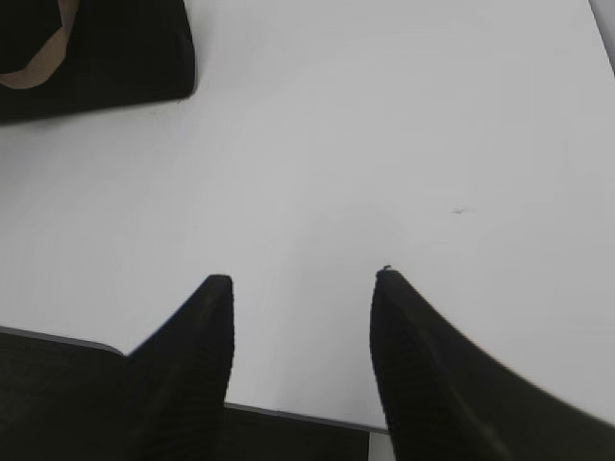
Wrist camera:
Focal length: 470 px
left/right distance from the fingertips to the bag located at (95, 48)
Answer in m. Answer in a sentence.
I'd say 0.157 m left.
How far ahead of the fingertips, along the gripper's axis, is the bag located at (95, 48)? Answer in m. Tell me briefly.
Around 0.293 m to go.
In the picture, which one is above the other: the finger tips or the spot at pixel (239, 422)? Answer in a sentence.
The finger tips appear above the spot at pixel (239, 422) in the picture.
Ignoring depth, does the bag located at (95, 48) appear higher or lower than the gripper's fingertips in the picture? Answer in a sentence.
In the picture, the bag located at (95, 48) appears higher than the gripper's fingertips.
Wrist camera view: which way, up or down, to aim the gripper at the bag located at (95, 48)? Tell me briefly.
Direction: up.
